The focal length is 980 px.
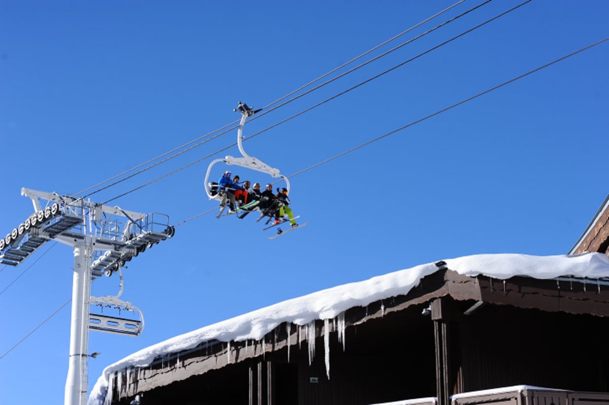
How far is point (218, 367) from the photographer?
2028 cm

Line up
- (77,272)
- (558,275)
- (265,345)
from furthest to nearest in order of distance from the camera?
(77,272) > (265,345) > (558,275)

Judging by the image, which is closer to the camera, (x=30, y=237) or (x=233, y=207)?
(x=233, y=207)

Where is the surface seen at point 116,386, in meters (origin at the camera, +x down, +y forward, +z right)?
(4.57, 24.50, -4.67)

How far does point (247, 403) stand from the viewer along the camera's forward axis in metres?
26.4

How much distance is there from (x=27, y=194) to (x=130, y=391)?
7.66 m

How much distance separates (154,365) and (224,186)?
15.0ft

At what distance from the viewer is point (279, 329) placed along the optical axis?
18.6m

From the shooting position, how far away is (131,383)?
23.7 m

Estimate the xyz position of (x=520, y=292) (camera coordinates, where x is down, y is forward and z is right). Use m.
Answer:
(1.40, 15.21, 3.34)

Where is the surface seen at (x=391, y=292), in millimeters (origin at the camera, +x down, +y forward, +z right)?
(1482, 16156, 1428)

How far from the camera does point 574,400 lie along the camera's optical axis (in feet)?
47.2

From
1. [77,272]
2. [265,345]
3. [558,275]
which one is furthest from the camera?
[77,272]

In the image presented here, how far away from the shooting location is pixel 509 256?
1526 centimetres

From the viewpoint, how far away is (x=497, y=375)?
55.8 ft

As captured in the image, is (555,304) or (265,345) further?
(265,345)

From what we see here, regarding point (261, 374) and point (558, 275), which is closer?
point (558, 275)

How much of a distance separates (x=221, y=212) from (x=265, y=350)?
4.11 m

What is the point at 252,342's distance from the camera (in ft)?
63.7

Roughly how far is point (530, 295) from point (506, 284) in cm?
49

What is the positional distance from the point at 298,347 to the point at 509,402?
5472 millimetres

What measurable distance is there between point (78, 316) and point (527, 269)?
15747 millimetres

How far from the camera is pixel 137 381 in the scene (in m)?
23.5
